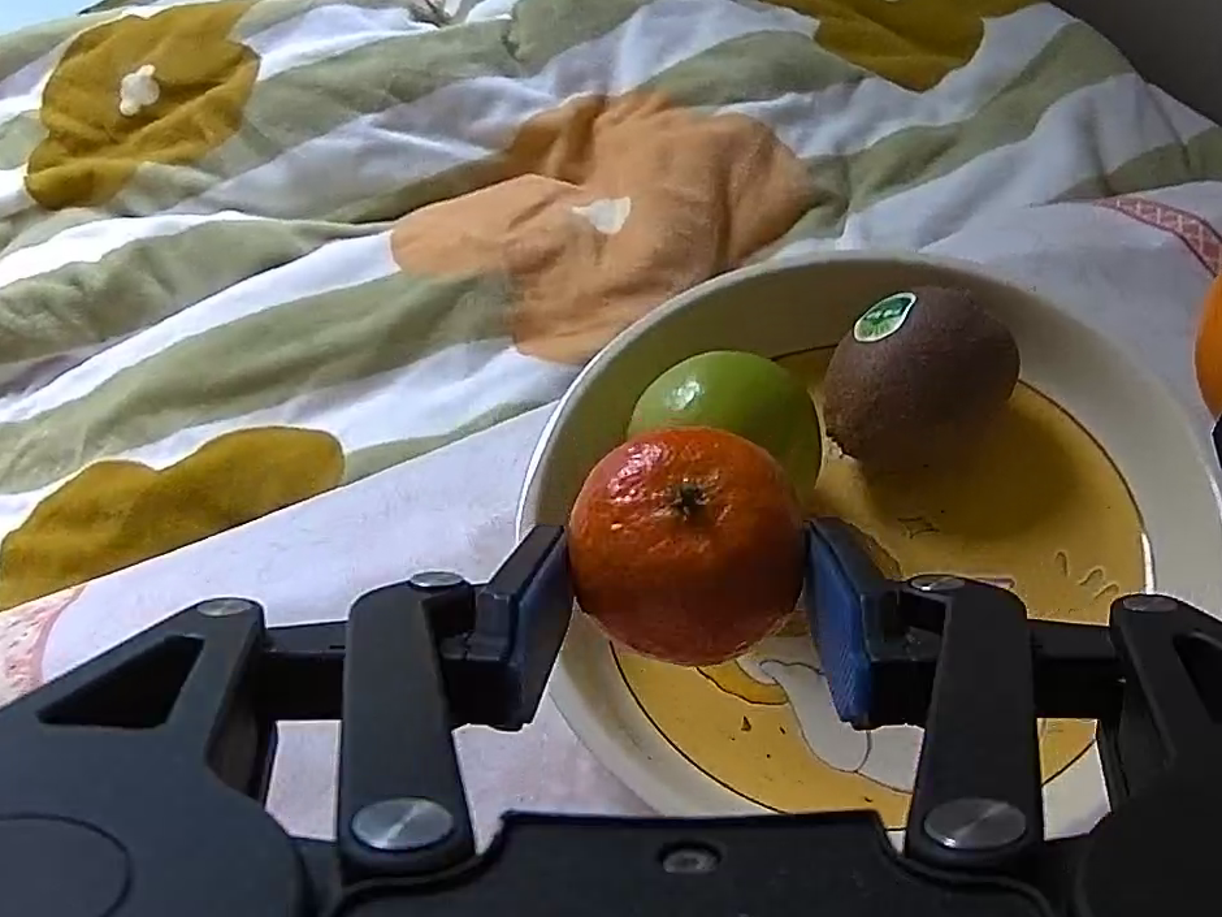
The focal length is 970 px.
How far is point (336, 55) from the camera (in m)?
0.73
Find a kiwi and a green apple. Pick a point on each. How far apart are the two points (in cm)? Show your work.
Kiwi: pixel (924, 364), depth ≈ 27.2 cm
Green apple: pixel (744, 394), depth ≈ 25.8 cm
Difference across the image ≈ 5.3 cm
Depth difference = 27.2 − 25.8 = 1.4 cm
Distance = √(difference across the image² + depth difference²) = √(5.3² + 1.4²) = 5.5 cm
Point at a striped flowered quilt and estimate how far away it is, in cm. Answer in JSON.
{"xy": [65, 299], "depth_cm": 62.7}
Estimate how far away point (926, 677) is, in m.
0.10
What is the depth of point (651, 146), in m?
0.69
